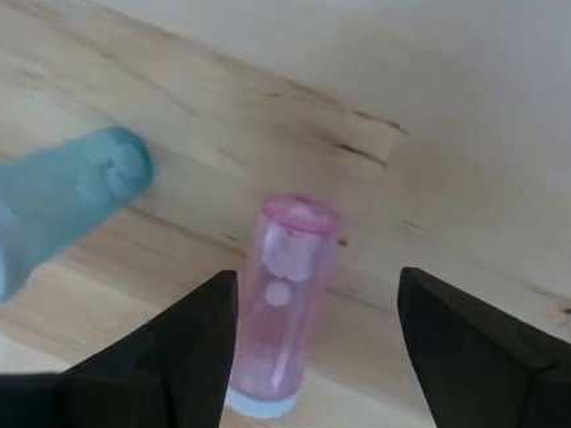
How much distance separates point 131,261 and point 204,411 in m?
0.075

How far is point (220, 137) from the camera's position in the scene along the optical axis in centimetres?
11.8

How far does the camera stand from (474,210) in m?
0.112

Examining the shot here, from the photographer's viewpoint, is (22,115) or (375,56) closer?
(375,56)

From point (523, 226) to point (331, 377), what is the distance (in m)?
0.076

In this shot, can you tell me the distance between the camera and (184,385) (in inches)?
2.63

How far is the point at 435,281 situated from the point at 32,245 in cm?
8.4

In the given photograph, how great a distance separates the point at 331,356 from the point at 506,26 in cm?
10.4

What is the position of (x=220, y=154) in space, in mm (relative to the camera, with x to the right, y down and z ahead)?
(-18, -17, 119)

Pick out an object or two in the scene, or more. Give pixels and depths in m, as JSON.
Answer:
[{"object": "pink bottle", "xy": [285, 298], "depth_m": 0.118}, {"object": "teal bottle", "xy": [0, 226], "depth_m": 0.067}]

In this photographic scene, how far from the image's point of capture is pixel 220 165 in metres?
0.121

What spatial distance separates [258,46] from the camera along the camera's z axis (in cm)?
10.7

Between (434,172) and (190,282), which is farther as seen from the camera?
(190,282)

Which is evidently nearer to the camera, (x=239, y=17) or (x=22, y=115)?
(x=239, y=17)

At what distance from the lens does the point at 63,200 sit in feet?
0.284

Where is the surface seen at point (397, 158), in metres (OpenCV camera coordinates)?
(0.029, -0.014, 0.110)

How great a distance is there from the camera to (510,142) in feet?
0.340

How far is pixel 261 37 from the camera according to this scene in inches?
4.17
